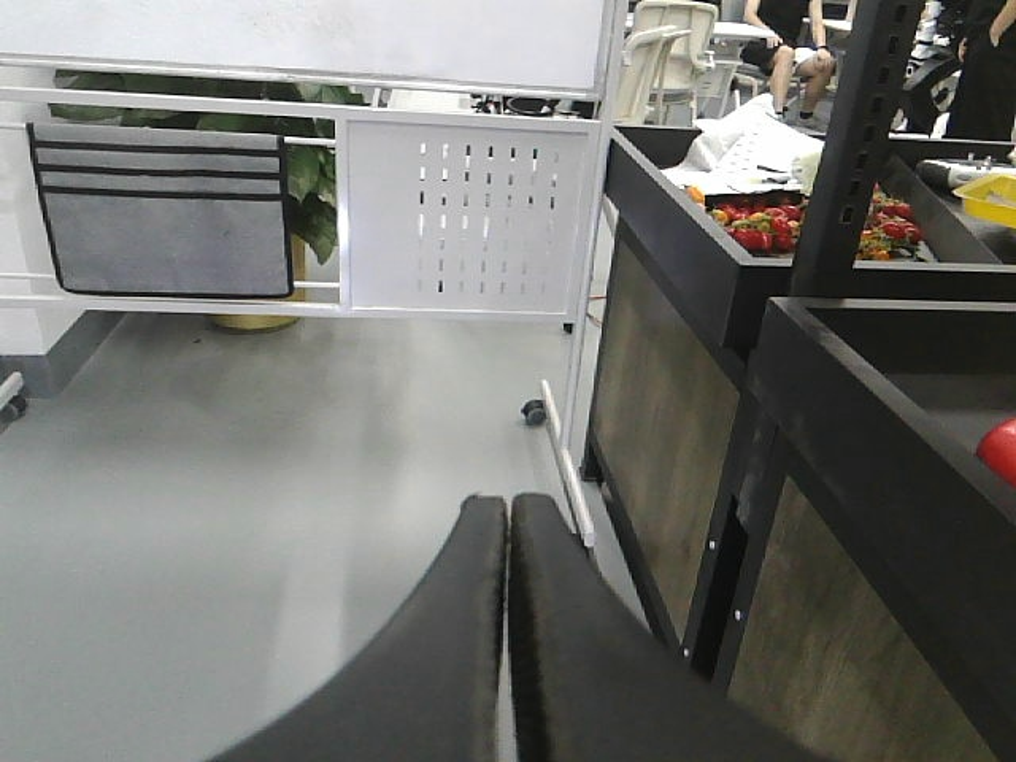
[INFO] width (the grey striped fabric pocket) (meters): 0.40
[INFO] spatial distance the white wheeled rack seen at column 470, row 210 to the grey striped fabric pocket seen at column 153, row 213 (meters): 0.55
